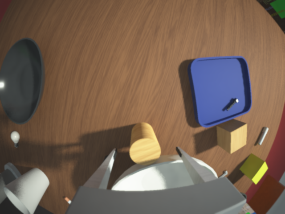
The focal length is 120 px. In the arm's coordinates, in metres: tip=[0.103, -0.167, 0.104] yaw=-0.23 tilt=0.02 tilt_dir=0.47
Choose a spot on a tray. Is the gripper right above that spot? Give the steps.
Tray: pixel (219, 89)
Where the gripper would land: (144, 136)
Gap right in the picture ≈ 0.137 m
Gap up in the picture ≈ 0.081 m
Picture right, in the arm's axes = (cos(yaw), sin(yaw)) = (cos(-0.23), sin(-0.23)) = (0.974, -0.228)
Picture up, in the arm's axes = (-sin(yaw), cos(yaw)) = (0.228, 0.974)
Move = gap right × picture right + gap up × picture up = 0.137 × (0.974, -0.228) + 0.081 × (0.228, 0.974) = (0.152, 0.048) m
Target = tip + move = (0.103, -0.167) + (0.152, 0.048) = (0.255, -0.119) m
Length of the move = √(0.152² + 0.048²) = 0.159 m
Lined up (within 0.02 m)? 0.159 ≥ 0.02, so no
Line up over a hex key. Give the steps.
Hex key: pixel (223, 174)
Where the gripper would land: (144, 136)
Gap right in the picture ≈ 0.193 m
Gap up in the picture ≈ -0.117 m
Picture right, in the arm's axes = (cos(yaw), sin(yaw)) = (cos(-0.23), sin(-0.23)) = (0.974, -0.228)
Picture up, in the arm's axes = (-sin(yaw), cos(yaw)) = (0.228, 0.974)
Move = gap right × picture right + gap up × picture up = 0.193 × (0.974, -0.228) + (-0.117) × (0.228, 0.974) = (0.161, -0.158) m
Target = tip + move = (0.103, -0.167) + (0.161, -0.158) = (0.264, -0.325) m
Length of the move = √(0.161² + (-0.158)²) = 0.226 m
Lined up already (within 0.02 m)? 0.226 ≥ 0.02, so no
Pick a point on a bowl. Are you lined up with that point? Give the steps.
Bowl: pixel (22, 80)
Where the gripper would land: (144, 136)
Gap right in the picture ≈ -0.256 m
Gap up in the picture ≈ 0.107 m
Picture right, in the arm's axes = (cos(yaw), sin(yaw)) = (cos(-0.23), sin(-0.23)) = (0.974, -0.228)
Picture up, in the arm's axes = (-sin(yaw), cos(yaw)) = (0.228, 0.974)
Move = gap right × picture right + gap up × picture up = -0.256 × (0.974, -0.228) + 0.107 × (0.228, 0.974) = (-0.225, 0.163) m
Target = tip + move = (0.103, -0.167) + (-0.225, 0.163) = (-0.122, -0.004) m
Length of the move = √((-0.225)² + 0.163²) = 0.278 m
Lined up (within 0.02 m)? 0.278 ≥ 0.02, so no
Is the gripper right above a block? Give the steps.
Block: pixel (231, 135)
Where the gripper would land: (144, 136)
Gap right in the picture ≈ 0.141 m
Gap up in the picture ≈ 0.006 m
Picture right, in the arm's axes = (cos(yaw), sin(yaw)) = (cos(-0.23), sin(-0.23)) = (0.974, -0.228)
Picture up, in the arm's axes = (-sin(yaw), cos(yaw)) = (0.228, 0.974)
Move = gap right × picture right + gap up × picture up = 0.141 × (0.974, -0.228) + 0.006 × (0.228, 0.974) = (0.139, -0.026) m
Target = tip + move = (0.103, -0.167) + (0.139, -0.026) = (0.242, -0.193) m
Length of the move = √(0.139² + (-0.026)²) = 0.141 m
Lined up (within 0.02 m)? 0.141 ≥ 0.02, so no
